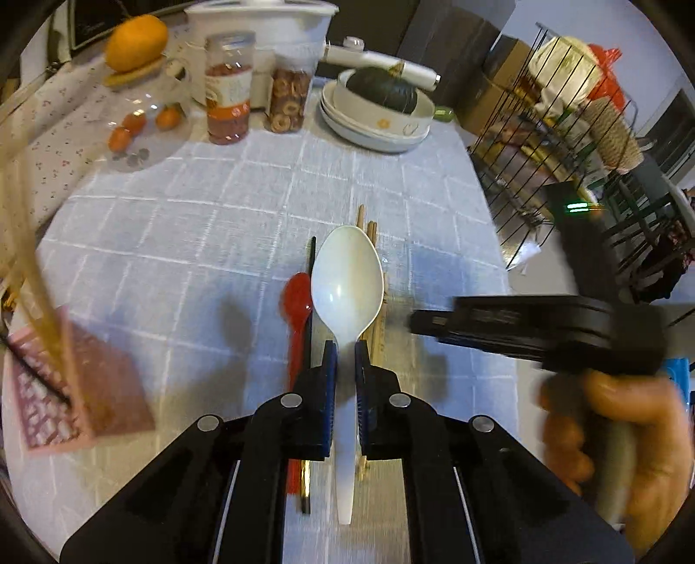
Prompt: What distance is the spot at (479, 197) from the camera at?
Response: Roughly 14.4 inches.

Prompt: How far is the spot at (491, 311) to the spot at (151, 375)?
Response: Roughly 9.3 inches.

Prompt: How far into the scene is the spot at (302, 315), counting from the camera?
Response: Roughly 8.4 inches.

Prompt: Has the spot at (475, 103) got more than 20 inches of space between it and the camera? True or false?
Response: True.

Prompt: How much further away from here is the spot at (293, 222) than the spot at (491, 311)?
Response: Roughly 5.8 inches.

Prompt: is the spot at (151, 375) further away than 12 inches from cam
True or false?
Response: False.

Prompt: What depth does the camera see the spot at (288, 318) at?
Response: Roughly 8.5 inches.

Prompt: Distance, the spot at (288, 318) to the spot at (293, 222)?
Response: Roughly 3.9 inches.

